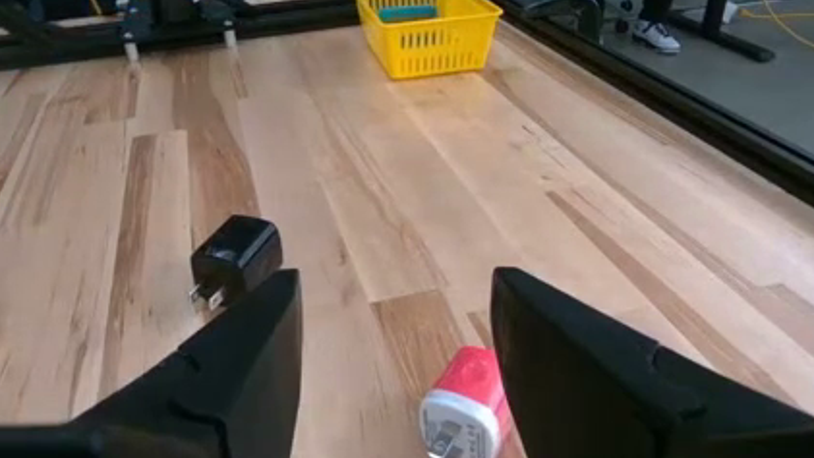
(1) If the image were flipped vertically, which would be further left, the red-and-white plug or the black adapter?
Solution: the black adapter
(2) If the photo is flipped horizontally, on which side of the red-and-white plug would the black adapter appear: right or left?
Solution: right
